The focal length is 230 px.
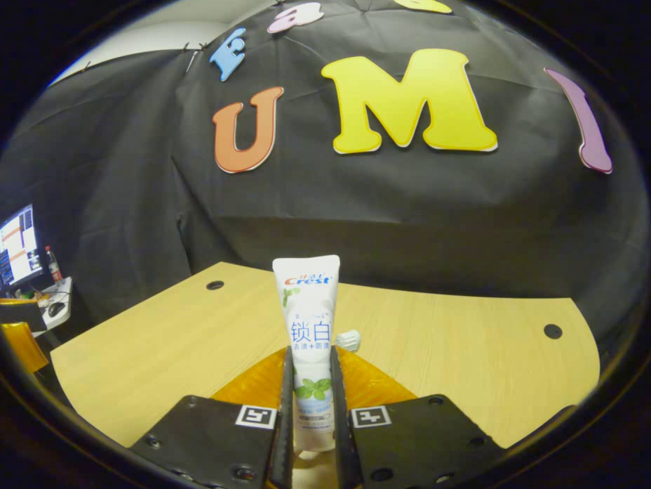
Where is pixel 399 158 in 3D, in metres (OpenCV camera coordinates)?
(0.150, -0.196, 0.409)

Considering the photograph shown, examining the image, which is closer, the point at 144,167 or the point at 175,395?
the point at 175,395

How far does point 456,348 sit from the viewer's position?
0.271 metres

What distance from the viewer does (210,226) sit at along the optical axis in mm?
732

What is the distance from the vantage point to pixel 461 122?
0.321 meters

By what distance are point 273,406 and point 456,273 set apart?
464 millimetres

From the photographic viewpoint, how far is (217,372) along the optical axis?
0.244 m

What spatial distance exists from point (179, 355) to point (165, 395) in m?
0.098

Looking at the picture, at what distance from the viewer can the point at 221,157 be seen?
64.5 cm

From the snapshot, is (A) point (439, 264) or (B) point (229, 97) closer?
(A) point (439, 264)

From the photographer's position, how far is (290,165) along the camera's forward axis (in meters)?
0.530

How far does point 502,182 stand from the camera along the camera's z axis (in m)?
0.316

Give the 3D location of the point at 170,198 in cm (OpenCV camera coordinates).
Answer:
(-64.6, -22.4, 76.7)

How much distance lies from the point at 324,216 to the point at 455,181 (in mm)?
294

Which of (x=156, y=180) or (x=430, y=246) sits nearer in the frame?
(x=430, y=246)

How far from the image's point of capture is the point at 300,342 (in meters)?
0.125

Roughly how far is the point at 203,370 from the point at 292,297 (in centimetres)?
25.1

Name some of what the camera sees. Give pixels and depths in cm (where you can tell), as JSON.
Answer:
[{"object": "monitor", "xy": [15, 246]}, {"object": "toothpaste tube", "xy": [309, 327], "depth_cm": 13.0}]
